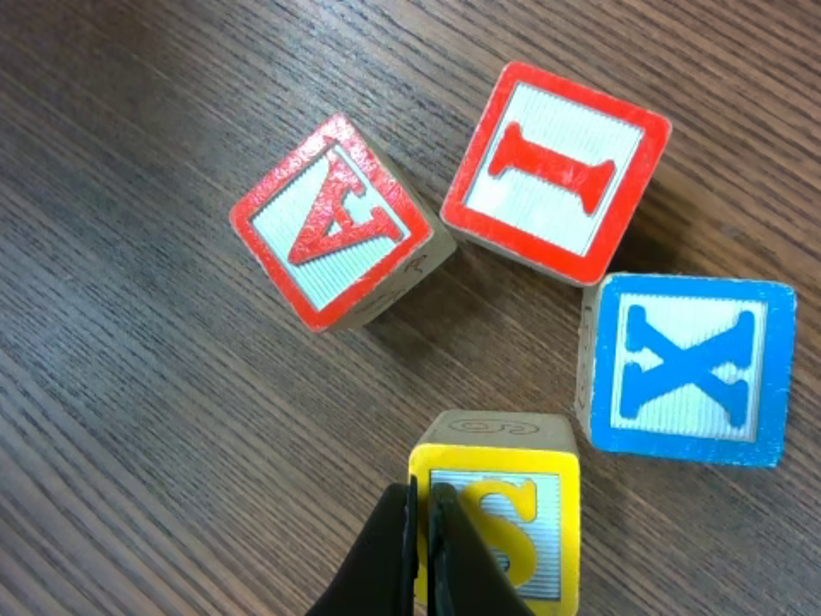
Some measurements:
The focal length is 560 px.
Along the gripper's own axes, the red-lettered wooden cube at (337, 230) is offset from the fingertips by 1.5 cm left, 4.2 cm up and 2.6 cm forward.
